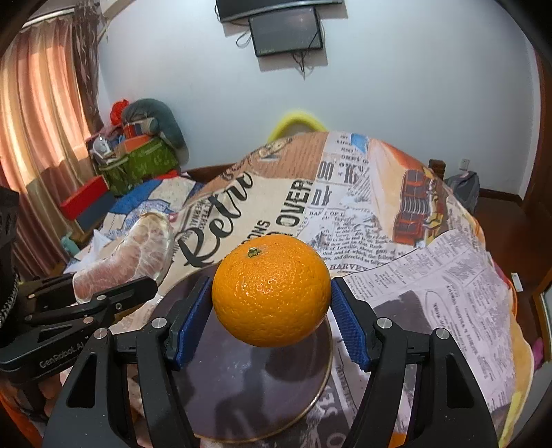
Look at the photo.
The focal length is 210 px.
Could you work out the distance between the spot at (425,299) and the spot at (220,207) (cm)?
36.8 centimetres

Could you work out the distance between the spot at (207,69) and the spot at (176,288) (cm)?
146.2 centimetres

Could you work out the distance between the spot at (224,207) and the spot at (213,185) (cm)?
19.5 centimetres

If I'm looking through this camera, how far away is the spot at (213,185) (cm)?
It's 57.4 centimetres away.

